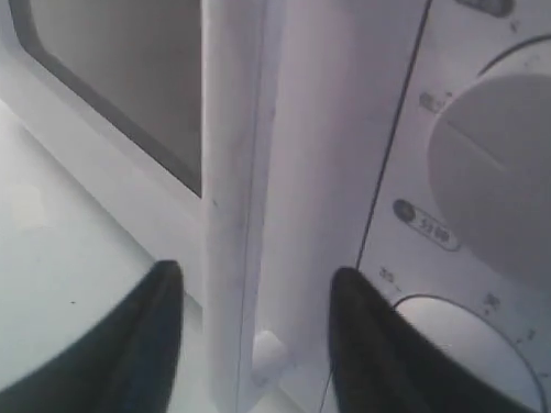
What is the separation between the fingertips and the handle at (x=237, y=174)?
About 0.033 m straight-line.
